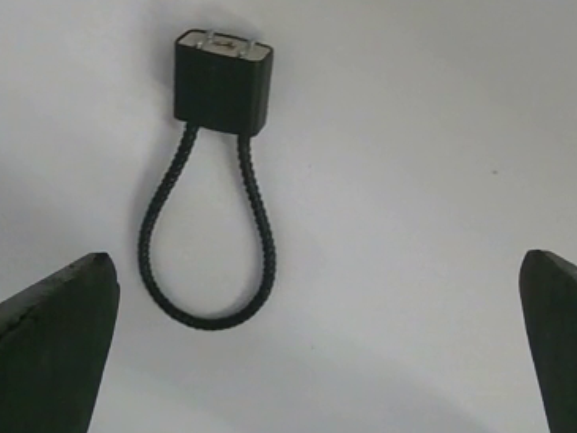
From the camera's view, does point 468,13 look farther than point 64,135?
No

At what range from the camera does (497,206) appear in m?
0.261

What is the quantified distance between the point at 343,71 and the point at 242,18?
4.2 centimetres

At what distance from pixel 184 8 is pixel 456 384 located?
0.201m

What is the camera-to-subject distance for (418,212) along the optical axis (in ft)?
0.886

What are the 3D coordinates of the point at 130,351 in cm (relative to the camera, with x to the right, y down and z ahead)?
(-7.7, 6.6, 34.3)

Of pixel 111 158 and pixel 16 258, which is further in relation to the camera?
pixel 16 258

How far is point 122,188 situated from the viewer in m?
0.296

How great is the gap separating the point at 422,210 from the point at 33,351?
187mm

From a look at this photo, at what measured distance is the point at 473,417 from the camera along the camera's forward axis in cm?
31.7

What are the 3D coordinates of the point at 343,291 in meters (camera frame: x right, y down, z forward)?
(0.024, 0.032, 0.297)

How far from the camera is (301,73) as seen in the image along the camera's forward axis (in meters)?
0.252

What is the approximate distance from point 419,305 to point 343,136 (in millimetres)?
84

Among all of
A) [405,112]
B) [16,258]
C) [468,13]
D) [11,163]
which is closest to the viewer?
[468,13]

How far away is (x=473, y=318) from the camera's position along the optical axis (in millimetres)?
290

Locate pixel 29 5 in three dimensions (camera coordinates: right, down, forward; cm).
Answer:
(-9.9, -8.1, 26.2)

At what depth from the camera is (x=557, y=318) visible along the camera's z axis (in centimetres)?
12.4

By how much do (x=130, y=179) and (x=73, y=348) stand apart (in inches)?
6.82

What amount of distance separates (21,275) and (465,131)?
0.219 meters

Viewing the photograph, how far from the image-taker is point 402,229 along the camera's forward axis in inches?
10.86

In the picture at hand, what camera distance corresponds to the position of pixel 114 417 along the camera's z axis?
0.369 m

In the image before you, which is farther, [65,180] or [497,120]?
[65,180]

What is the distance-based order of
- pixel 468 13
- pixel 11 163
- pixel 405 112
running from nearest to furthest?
pixel 468 13
pixel 405 112
pixel 11 163
